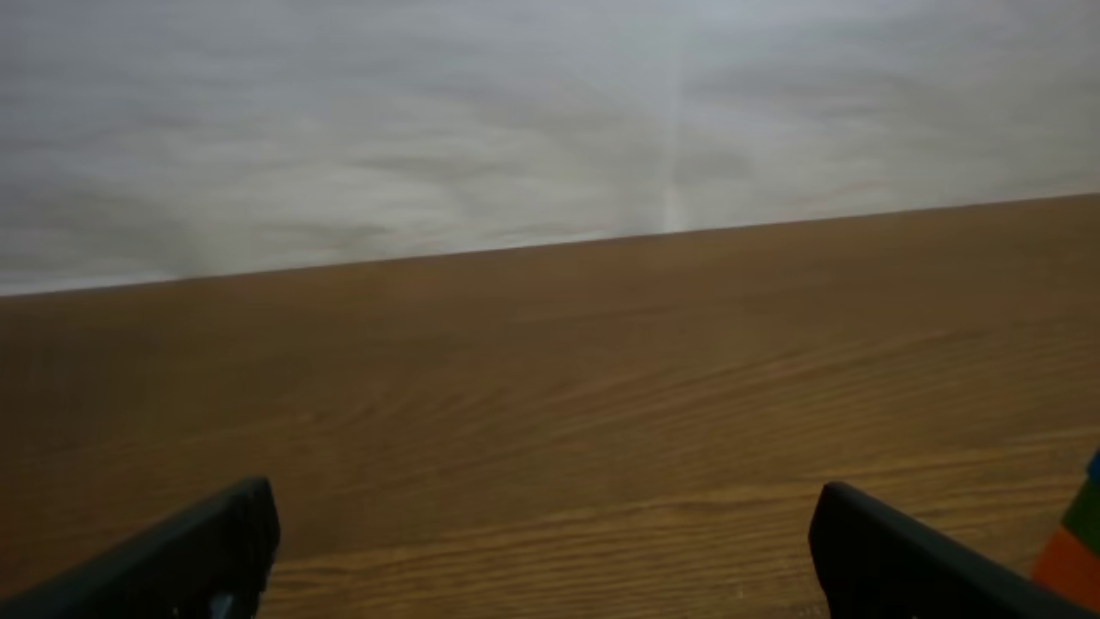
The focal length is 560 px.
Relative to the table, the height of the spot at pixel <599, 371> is 0 inches.
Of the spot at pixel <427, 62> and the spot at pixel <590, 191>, the spot at pixel <590, 191> is lower.
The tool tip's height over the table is 7 inches.
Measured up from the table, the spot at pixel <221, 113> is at 7 inches.
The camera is 10 inches above the table.
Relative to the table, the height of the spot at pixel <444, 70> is 8 inches.
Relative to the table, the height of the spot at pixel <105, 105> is 7 inches.
